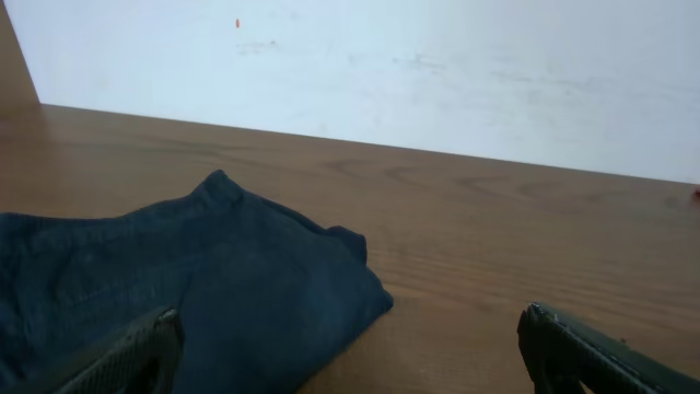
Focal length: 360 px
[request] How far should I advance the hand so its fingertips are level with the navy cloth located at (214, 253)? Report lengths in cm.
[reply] around 18.6 centimeters
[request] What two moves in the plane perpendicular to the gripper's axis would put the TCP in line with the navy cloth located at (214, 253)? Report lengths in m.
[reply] left: 0.120 meters, down: 0.107 meters
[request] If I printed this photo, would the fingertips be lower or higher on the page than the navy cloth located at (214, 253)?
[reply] lower
